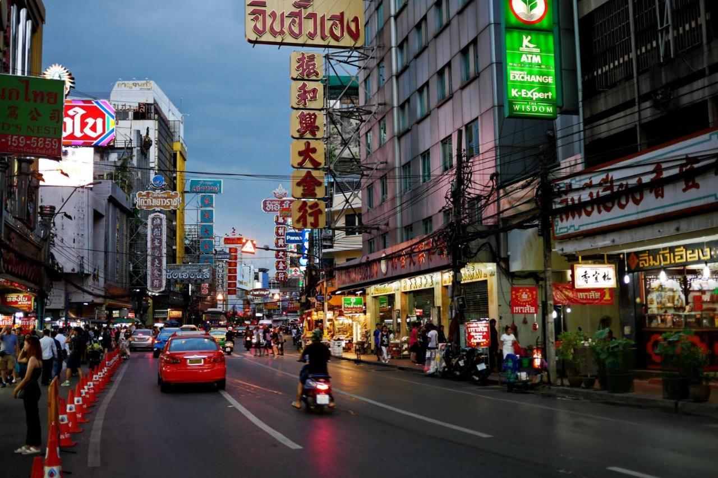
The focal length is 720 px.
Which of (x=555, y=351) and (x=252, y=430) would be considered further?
(x=555, y=351)

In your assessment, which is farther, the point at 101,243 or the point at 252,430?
the point at 101,243

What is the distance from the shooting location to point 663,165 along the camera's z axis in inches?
714

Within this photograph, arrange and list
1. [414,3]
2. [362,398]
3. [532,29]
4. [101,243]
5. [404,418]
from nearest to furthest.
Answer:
[404,418] → [362,398] → [532,29] → [414,3] → [101,243]

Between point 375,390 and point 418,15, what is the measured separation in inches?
963

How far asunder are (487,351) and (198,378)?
36.3ft

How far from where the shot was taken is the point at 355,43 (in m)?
43.8

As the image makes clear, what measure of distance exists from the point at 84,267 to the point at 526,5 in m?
50.4

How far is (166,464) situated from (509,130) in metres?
22.6

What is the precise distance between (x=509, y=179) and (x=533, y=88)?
4684 millimetres

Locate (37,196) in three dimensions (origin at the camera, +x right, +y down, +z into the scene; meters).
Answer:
(-18.64, -2.44, 41.75)

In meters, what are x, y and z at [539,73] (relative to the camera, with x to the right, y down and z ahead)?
(5.97, -5.46, 23.75)

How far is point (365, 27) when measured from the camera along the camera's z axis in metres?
47.5

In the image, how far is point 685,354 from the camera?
15.5 m

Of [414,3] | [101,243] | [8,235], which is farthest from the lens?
[101,243]

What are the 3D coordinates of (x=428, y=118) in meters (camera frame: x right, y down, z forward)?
(3.57, -6.17, 36.78)

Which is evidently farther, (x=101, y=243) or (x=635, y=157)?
(x=101, y=243)

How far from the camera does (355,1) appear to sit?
43.6 meters

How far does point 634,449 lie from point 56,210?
5809cm

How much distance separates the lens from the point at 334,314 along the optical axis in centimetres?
5169

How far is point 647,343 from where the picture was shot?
22.8m

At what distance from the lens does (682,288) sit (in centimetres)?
2139

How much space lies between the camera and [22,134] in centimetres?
1688
